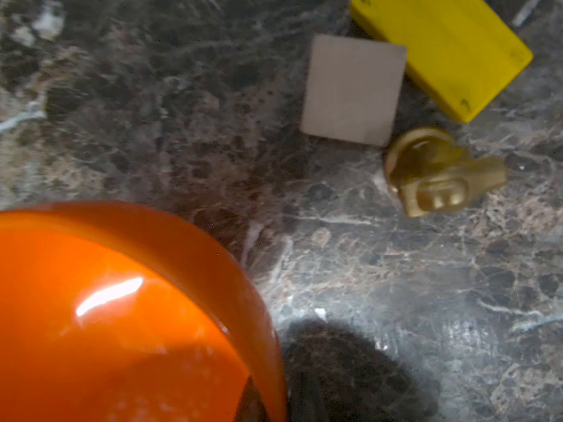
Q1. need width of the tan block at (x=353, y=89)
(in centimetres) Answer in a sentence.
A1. To grasp the tan block at (x=353, y=89), the gripper must open about 3.0 cm.

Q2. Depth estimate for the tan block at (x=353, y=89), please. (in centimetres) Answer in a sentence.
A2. The tan block at (x=353, y=89) lies at roughly 10.8 cm from the camera.

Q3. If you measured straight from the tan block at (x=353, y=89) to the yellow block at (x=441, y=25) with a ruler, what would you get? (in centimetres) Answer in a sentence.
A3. The real-world distance between the tan block at (x=353, y=89) and the yellow block at (x=441, y=25) is approximately 3.9 cm.

